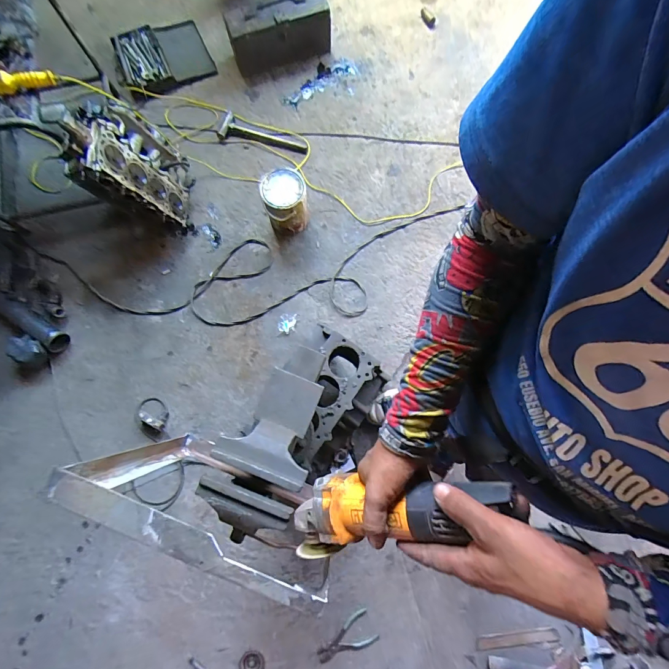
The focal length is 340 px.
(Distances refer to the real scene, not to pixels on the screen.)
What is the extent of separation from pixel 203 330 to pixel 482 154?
130.0 centimetres

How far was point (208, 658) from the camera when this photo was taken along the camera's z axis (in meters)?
1.12

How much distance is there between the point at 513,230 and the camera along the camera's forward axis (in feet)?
0.87

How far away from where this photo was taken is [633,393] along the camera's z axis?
0.704 ft

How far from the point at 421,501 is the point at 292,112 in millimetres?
1786

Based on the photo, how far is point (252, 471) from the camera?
2.315 ft

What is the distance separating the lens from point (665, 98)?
14.5 centimetres

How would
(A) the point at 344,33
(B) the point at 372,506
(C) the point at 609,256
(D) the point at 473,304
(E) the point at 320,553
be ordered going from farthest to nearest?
(A) the point at 344,33
(E) the point at 320,553
(B) the point at 372,506
(D) the point at 473,304
(C) the point at 609,256

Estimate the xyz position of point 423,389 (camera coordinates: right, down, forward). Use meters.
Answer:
(0.086, 0.053, 0.333)

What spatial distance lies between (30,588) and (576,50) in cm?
180.5

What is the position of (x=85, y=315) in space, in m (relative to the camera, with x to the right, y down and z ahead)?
(-1.021, -0.079, 1.410)

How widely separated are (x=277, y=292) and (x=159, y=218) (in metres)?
0.61

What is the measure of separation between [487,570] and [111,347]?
1.49 metres

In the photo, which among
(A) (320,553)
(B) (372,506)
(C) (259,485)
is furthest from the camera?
(C) (259,485)

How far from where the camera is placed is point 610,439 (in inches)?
9.55

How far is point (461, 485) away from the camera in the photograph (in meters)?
0.34

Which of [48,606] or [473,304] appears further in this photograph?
[48,606]

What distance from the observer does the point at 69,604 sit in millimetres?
1148

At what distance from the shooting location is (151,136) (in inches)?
54.79

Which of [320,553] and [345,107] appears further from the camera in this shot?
[345,107]

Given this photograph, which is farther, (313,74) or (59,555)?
(313,74)

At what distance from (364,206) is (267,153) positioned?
536 millimetres

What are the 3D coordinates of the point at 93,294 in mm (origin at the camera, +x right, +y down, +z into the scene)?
(-1013, -169, 1446)
